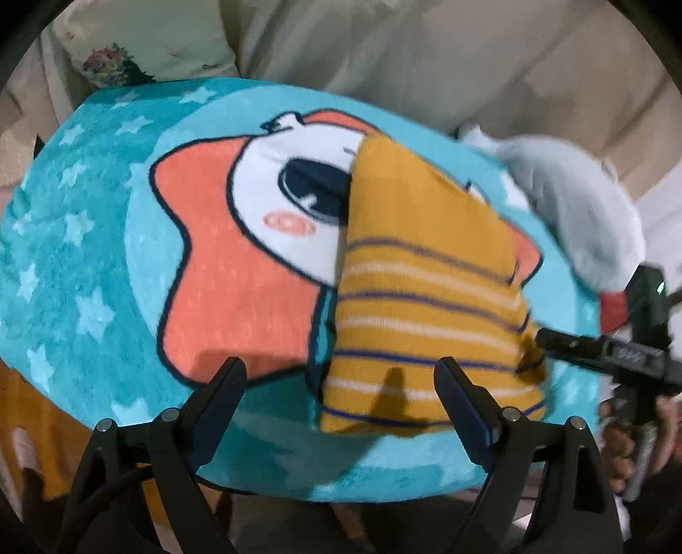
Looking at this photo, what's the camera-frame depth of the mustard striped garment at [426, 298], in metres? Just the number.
0.179
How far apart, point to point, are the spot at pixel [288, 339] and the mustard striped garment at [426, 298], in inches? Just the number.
4.4
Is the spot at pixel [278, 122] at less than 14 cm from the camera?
No.
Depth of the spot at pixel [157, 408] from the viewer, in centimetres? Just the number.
15.6
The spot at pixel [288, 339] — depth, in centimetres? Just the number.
20.6
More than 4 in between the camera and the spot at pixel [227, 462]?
Yes.
